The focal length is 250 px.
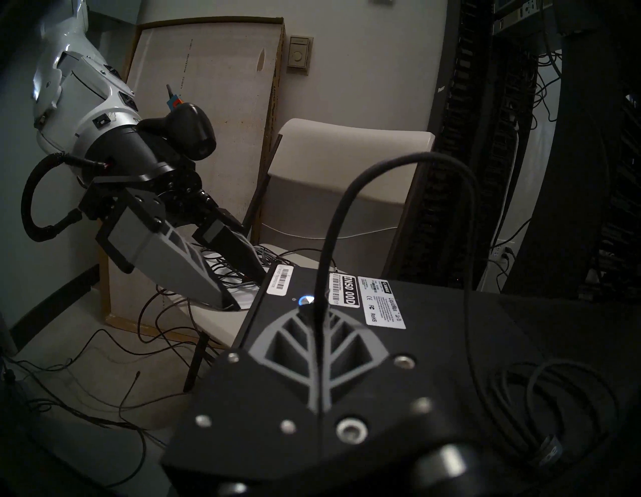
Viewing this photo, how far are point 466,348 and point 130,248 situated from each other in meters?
0.225

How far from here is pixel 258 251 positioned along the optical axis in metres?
0.698

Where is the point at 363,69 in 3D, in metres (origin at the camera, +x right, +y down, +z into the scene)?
(0.177, -0.658, 0.862)

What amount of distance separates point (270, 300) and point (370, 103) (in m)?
0.958

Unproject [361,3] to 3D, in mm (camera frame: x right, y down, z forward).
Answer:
(167, -905, 769)

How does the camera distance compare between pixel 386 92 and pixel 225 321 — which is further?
pixel 386 92

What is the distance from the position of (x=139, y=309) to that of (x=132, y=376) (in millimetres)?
297

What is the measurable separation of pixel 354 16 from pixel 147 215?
109.5 cm

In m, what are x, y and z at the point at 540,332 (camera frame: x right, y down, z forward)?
(0.202, 0.081, 0.183)

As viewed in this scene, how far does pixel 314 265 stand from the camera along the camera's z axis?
0.733 m

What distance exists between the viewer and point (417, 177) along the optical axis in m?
0.586

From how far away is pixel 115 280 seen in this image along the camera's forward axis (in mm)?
909

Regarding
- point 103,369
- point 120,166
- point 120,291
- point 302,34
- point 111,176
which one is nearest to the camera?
point 111,176

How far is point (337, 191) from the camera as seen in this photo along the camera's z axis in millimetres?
743

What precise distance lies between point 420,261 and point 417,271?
0.150 feet

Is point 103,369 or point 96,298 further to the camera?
point 96,298

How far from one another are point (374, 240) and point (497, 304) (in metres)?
0.886

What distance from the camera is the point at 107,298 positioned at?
918 millimetres

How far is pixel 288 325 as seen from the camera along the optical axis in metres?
0.094

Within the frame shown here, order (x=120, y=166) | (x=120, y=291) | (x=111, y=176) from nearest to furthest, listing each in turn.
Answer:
(x=111, y=176) → (x=120, y=166) → (x=120, y=291)

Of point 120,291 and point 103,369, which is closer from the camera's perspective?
point 103,369

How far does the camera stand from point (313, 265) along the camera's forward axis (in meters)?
0.733

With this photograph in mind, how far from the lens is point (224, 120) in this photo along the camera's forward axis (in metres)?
0.815
